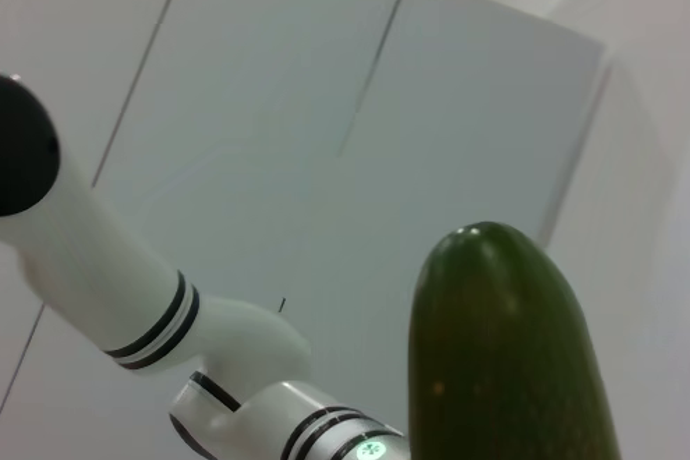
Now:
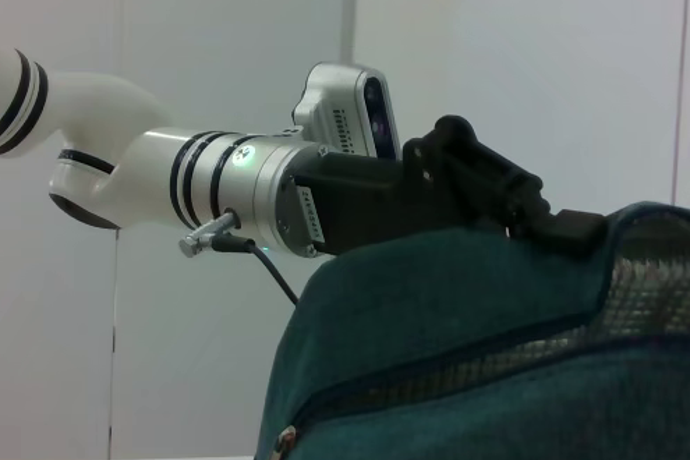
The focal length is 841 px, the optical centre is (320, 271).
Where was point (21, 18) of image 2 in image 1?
[218, 208]
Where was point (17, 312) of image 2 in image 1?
out of view
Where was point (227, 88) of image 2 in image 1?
[387, 322]
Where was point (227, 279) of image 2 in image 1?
out of view
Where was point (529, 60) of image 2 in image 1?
out of view
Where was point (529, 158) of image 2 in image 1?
out of view
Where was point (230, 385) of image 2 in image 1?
out of view
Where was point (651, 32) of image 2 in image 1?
out of view
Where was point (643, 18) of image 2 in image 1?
out of view
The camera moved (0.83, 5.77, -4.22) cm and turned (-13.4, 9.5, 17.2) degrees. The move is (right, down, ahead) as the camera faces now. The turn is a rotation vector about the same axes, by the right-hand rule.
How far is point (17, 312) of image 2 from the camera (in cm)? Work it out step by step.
Match in image 1: out of view, so can't triangulate
Depth ≈ 110.4 cm
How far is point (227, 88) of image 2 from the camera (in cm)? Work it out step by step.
Match in image 1: (387, 322)
Lens distortion: small
Without the rotation = (387, 322) rotated by (13.4, -9.5, -17.2) degrees = (231, 125)
Parallax in y = 125 - 88 = 37 px
Pixels from centre = 125 - 271 = -146 px
Depth = (focal length · move down - pixels from centre · move ahead) / parallax = (841 · 5.77 - (-146) · (-4.22)) / 37 = (4852.57 - 616.12) / 37 = 4236.45 / 37 = 114.5 cm
